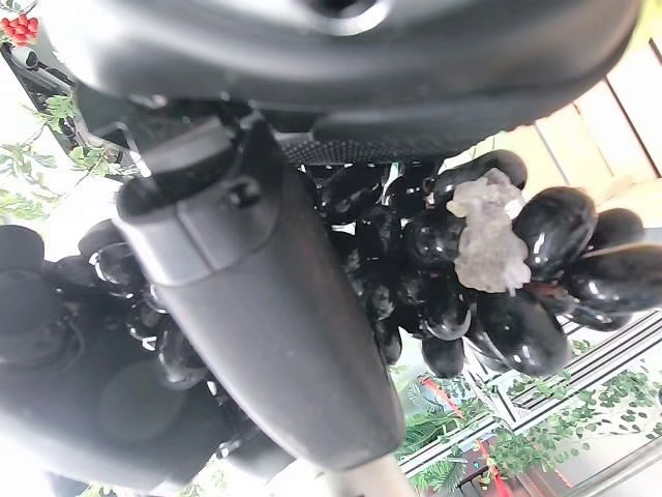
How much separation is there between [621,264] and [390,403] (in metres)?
0.07

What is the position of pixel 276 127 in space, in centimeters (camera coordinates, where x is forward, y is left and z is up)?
(5.9, 1.0, 2.4)

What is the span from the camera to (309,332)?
0.07 metres

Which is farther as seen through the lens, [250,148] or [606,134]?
[606,134]

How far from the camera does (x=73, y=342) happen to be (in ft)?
0.33

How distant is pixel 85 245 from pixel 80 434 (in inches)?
2.61

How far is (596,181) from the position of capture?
0.42 meters

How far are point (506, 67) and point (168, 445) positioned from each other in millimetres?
137

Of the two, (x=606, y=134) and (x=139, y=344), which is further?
(x=606, y=134)

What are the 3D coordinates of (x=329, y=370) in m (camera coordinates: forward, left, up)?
(0.070, 0.000, -0.025)

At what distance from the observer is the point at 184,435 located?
0.11 m

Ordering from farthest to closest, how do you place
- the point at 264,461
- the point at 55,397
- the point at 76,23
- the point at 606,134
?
the point at 606,134
the point at 264,461
the point at 55,397
the point at 76,23

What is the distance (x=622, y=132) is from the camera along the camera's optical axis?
36.6 cm

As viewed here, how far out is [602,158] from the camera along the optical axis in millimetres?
410

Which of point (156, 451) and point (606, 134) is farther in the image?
point (606, 134)

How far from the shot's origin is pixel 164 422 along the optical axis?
109 mm

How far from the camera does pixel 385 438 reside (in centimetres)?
8.3

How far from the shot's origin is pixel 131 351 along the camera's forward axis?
110 millimetres

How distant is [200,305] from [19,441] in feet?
0.24

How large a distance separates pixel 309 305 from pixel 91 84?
2.01 inches

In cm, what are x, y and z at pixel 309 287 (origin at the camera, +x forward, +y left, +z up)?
(6.4, 0.4, -0.6)

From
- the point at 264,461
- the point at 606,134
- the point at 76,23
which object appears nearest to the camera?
the point at 76,23
